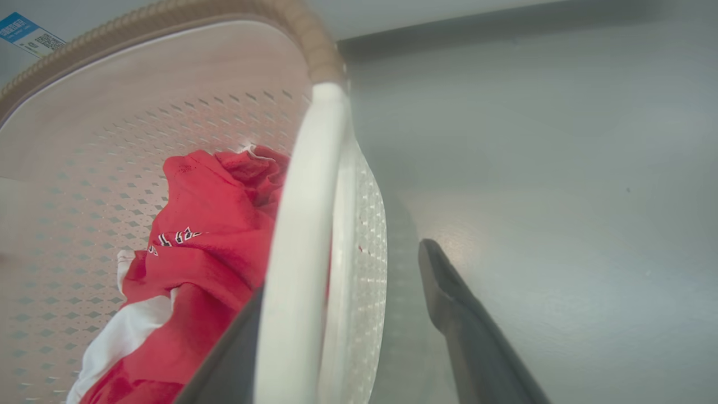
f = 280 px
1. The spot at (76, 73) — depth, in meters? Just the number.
0.152
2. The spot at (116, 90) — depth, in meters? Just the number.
0.164
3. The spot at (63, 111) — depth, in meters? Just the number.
0.165
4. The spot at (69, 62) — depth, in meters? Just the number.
0.146
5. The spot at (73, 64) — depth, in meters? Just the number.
0.147
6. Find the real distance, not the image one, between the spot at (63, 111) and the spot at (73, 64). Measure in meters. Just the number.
0.036
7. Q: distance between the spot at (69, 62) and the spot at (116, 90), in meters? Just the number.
0.025
